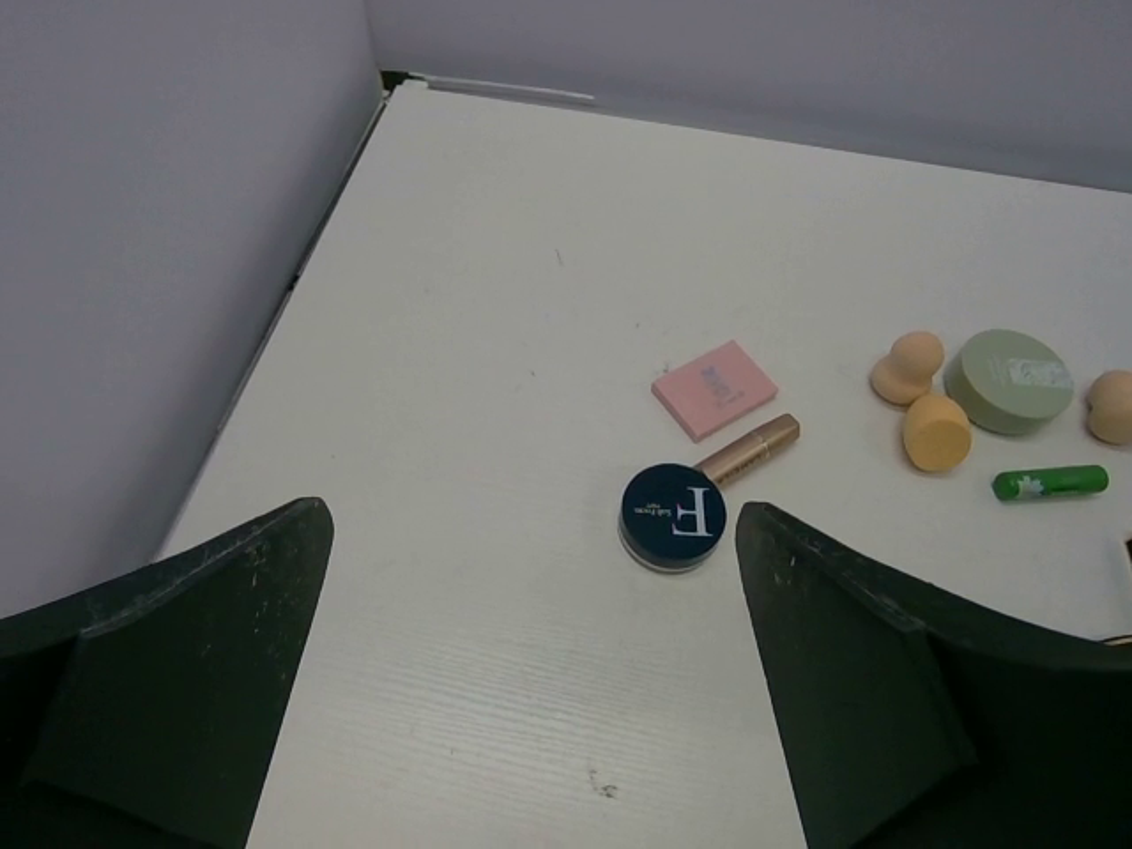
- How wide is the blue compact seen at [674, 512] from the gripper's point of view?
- 2.5 inches.
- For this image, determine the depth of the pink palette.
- 18.9 inches.
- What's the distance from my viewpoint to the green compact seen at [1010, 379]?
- 18.4 inches.
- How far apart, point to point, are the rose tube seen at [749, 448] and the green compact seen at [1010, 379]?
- 7.6 inches.
